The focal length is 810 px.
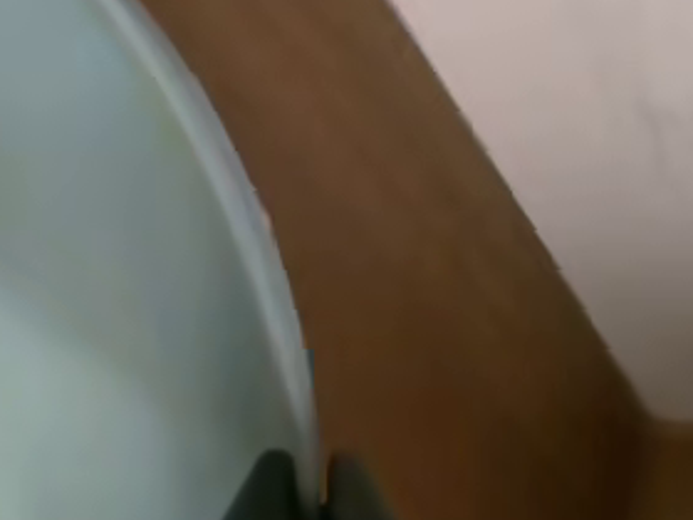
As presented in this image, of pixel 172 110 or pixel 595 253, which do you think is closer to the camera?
pixel 172 110

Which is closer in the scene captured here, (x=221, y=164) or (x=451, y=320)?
(x=221, y=164)

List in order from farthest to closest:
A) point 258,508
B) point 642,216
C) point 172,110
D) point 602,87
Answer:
1. point 642,216
2. point 602,87
3. point 172,110
4. point 258,508

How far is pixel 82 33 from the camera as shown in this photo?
0.10 meters

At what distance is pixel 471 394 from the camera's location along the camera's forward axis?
626mm

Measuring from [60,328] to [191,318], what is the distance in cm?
2.3

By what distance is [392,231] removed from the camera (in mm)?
550

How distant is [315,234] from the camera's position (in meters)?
0.49

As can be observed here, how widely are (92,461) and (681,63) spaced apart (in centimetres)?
49.8

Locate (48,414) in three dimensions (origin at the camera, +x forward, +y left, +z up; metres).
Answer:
(0.124, 0.046, -0.024)

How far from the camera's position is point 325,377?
49.1 centimetres

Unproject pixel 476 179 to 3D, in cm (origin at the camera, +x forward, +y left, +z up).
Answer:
(64.5, -10.3, 6.5)

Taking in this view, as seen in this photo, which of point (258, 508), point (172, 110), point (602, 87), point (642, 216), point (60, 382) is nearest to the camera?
point (258, 508)

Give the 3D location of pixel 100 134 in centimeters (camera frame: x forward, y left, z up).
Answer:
(10.4, 3.3, 1.7)

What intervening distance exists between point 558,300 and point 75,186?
69.1cm

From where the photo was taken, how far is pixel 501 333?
0.67 metres

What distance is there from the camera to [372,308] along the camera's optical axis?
1.734 feet

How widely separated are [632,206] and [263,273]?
23.69 inches

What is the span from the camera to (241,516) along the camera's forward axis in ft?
0.25

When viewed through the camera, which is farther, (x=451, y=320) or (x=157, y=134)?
(x=451, y=320)

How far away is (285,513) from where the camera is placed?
0.08m

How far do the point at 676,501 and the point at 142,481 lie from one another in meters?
0.86

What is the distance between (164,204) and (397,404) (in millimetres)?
458
